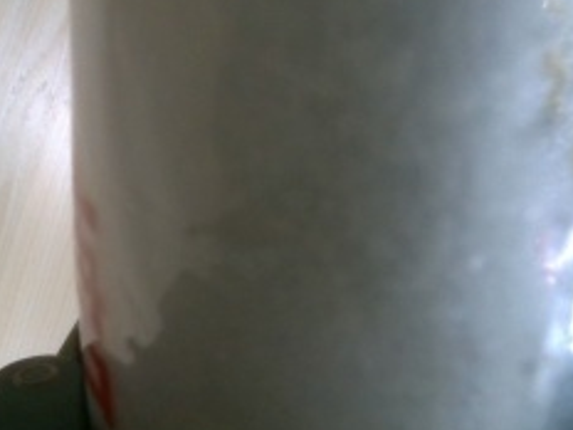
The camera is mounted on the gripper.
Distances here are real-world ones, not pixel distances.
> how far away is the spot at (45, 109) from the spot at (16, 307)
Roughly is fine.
Around 4 inches.
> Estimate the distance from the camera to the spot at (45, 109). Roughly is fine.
Roughly 10 inches from the viewpoint.
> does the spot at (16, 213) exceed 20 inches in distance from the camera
no
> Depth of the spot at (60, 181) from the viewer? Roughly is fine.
I'd estimate 12 inches.
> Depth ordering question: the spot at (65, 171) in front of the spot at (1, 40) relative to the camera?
no
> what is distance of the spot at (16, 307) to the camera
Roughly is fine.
Looks like 11 inches.
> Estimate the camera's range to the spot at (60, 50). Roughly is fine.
Its depth is about 10 inches.
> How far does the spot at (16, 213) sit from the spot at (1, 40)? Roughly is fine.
Approximately 3 inches.
